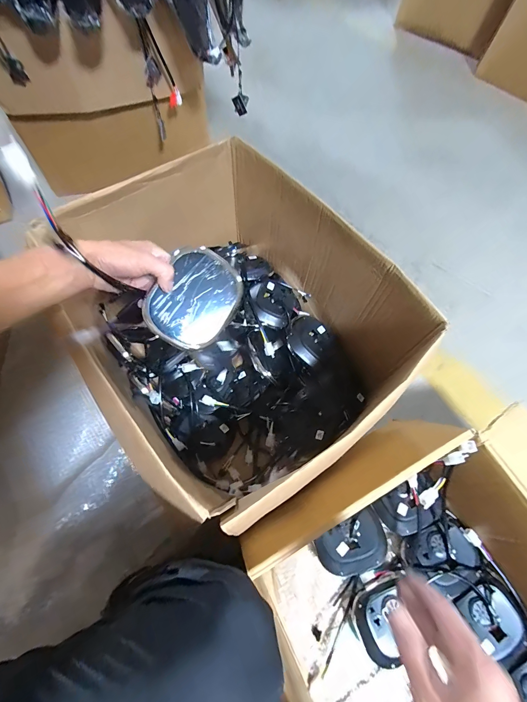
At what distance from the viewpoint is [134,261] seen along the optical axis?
393mm

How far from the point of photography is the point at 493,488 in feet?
1.952

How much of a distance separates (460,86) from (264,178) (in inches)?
66.21

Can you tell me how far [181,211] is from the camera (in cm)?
71.0

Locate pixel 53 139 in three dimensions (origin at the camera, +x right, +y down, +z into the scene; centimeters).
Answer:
(-69.1, -69.6, 102.6)

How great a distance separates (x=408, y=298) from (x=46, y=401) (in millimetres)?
894

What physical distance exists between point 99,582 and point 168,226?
2.452ft

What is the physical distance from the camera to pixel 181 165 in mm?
631

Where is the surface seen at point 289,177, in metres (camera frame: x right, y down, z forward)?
(0.051, -0.344, 0.618)

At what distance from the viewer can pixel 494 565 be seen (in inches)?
24.06

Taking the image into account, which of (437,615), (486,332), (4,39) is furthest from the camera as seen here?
(486,332)

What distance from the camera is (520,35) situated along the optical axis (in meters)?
1.433

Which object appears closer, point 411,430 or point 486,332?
point 411,430

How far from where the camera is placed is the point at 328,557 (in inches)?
24.09

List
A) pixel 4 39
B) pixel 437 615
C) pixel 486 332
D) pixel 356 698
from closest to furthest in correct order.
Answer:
pixel 437 615 → pixel 356 698 → pixel 4 39 → pixel 486 332

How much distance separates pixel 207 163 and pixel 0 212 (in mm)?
900

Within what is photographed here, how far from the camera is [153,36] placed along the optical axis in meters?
0.761

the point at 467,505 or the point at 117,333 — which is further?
the point at 117,333

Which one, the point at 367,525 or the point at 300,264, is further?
the point at 300,264

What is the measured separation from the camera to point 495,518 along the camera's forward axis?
1.899 feet

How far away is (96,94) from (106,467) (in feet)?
3.331

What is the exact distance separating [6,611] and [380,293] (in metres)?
0.867

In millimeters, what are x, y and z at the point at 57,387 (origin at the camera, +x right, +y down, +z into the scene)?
(-550, 98, 833)
